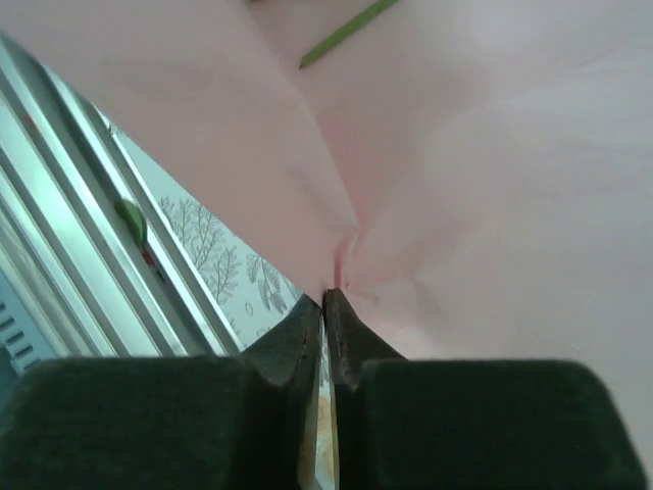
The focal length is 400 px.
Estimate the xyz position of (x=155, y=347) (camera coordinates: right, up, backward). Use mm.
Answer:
(-110, -66, -254)

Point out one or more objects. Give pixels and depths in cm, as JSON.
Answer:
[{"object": "paper", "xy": [459, 174], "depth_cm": 20.2}]

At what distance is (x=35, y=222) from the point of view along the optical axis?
0.834 feet

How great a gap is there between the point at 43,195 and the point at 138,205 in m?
0.07

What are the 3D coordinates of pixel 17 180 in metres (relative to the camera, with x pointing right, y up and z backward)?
(-0.196, 0.040, -0.251)

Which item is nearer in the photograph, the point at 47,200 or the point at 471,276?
the point at 471,276

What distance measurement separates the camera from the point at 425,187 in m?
0.21

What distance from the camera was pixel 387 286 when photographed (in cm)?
21.8

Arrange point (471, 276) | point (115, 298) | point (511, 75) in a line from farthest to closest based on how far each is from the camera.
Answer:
point (115, 298) → point (471, 276) → point (511, 75)

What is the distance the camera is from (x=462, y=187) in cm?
20.3

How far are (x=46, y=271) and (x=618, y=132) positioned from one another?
0.34 metres

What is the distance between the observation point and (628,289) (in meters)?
0.20

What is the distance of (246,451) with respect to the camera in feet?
0.11

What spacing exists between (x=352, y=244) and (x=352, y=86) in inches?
3.21

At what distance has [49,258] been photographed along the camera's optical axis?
10.13 inches

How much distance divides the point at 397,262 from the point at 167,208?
0.446ft

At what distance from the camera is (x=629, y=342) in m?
0.20

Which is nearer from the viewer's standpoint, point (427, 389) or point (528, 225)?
point (427, 389)
